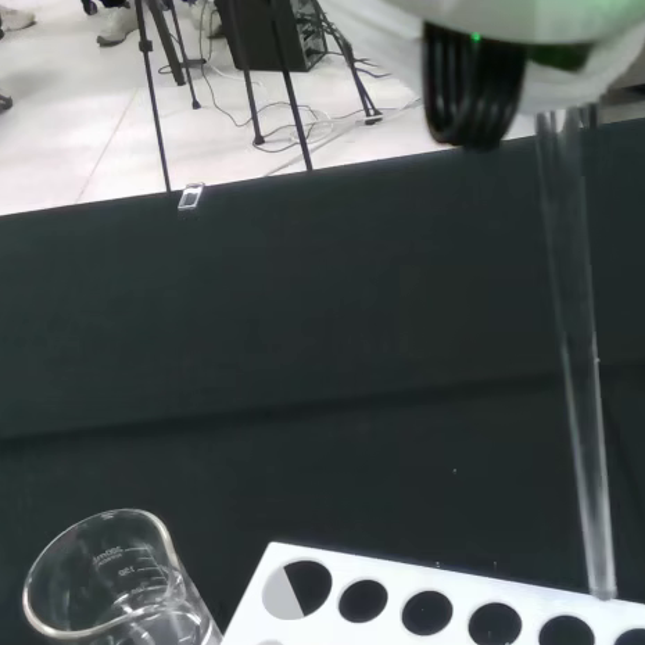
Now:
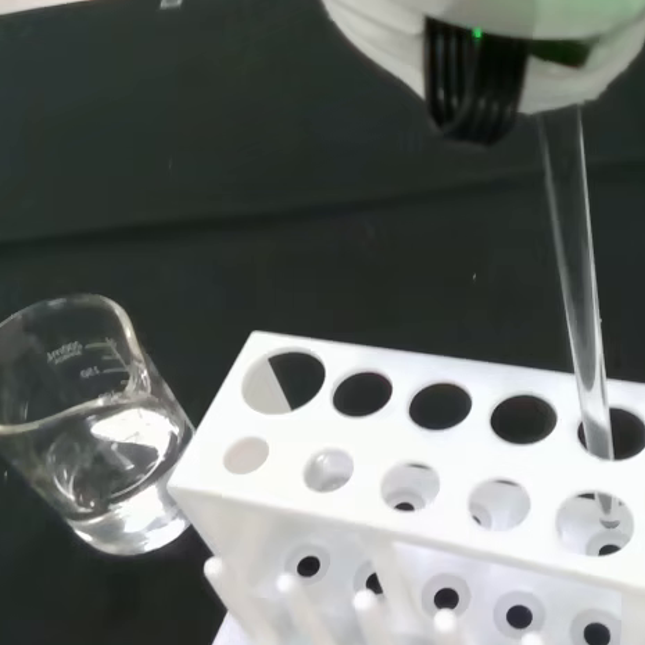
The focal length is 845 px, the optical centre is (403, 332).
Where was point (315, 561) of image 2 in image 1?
out of view
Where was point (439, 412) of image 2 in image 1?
[425, 617]
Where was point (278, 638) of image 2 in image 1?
out of view
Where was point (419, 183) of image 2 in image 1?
[407, 382]
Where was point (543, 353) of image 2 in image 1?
[515, 544]
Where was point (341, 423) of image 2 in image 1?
[346, 628]
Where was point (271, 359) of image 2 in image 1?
[286, 568]
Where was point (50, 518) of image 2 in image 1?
out of view
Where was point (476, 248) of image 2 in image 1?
[457, 445]
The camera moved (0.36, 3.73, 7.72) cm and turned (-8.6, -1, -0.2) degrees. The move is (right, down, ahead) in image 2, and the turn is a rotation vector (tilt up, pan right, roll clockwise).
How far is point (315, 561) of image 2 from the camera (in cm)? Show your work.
Same point in image 1: out of view, so can't triangulate
Estimated depth ~ 35.8 cm
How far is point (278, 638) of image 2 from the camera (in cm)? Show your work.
Same point in image 1: out of view, so can't triangulate
Estimated depth ~ 32.6 cm
